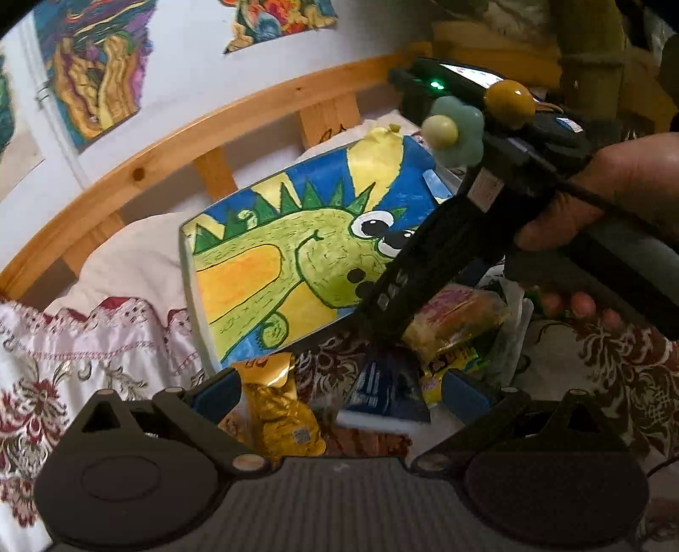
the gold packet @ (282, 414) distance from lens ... 0.248 m
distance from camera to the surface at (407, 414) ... 0.145 m
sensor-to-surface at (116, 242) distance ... 0.367 m
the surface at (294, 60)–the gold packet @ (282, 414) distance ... 0.572 m
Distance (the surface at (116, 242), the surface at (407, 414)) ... 0.444 m
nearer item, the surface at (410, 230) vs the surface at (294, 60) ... the surface at (410, 230)
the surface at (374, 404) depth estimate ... 0.152 m
